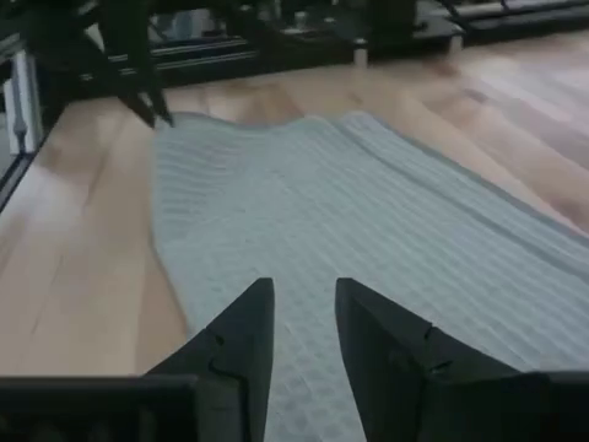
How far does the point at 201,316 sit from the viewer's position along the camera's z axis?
0.175m

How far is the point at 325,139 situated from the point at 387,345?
24.6 centimetres

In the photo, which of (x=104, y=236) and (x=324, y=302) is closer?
(x=324, y=302)

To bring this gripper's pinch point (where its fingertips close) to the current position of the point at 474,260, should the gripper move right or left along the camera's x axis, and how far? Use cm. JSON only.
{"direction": "right", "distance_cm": 8.3}

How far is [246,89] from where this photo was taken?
0.399 metres

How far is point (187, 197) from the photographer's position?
9.85 inches

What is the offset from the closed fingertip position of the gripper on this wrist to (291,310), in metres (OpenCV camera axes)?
(-0.004, 0.020, 0.066)

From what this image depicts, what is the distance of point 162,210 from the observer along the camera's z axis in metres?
0.240

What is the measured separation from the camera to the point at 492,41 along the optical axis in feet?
1.547

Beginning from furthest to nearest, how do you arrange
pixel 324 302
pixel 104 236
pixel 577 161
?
pixel 577 161, pixel 104 236, pixel 324 302

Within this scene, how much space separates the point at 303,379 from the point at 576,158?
23.3 centimetres

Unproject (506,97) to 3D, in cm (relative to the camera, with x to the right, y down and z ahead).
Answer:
(17.8, -10.4, 35.1)

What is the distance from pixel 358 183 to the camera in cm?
25.5

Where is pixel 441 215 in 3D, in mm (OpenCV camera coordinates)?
(80, -3, 225)

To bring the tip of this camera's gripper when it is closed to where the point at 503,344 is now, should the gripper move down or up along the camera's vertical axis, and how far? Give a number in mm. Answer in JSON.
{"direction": "down", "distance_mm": 29}

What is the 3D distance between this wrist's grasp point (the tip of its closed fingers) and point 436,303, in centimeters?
9.0

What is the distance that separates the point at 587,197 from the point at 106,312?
262mm

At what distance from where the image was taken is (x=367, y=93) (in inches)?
14.64

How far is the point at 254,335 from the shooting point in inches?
2.79

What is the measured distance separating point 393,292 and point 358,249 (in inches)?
1.23

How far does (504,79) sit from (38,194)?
1.330 feet

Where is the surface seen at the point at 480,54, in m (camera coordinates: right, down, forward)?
(0.198, -0.178, 0.442)

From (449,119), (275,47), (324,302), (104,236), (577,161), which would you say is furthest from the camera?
(275,47)

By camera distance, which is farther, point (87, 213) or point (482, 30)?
point (482, 30)

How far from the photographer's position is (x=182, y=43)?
441mm

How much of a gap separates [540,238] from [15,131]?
0.388m

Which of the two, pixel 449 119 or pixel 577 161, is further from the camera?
pixel 449 119
